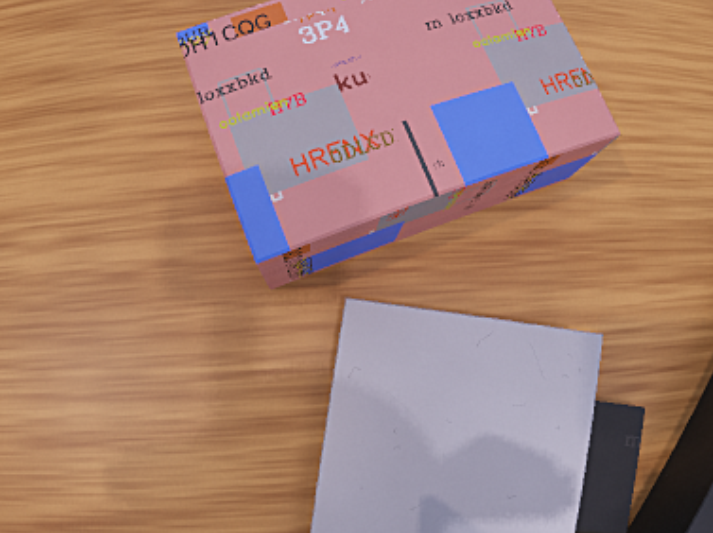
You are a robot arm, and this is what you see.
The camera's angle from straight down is 11 deg.
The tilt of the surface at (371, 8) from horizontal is 0 deg.
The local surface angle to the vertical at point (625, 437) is 90 deg.
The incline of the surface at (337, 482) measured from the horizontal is 10 deg.
